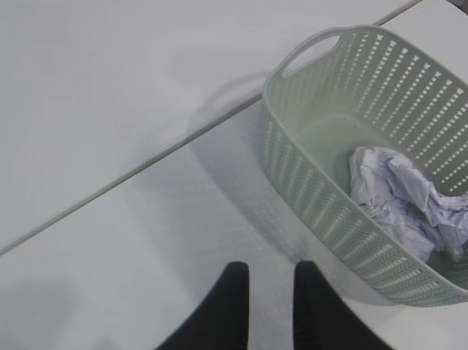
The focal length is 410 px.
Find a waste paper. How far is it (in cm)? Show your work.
Position in the image: (409, 207)
Edges: (349, 170), (467, 239)
Apparent size = sqrt((467 - 349)^2 + (239 - 170)^2) = 137 px
Actual size: about 10.7 cm
Depth = focal length * actual size / apparent size = 410 * 10.7 / 137 = 32.0 cm
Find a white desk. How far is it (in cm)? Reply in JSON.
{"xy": [125, 248], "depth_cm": 30.7}
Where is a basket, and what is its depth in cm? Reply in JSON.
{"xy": [306, 177], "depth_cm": 27.6}
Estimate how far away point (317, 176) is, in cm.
26.3
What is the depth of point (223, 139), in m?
0.37
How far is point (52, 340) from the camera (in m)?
0.27
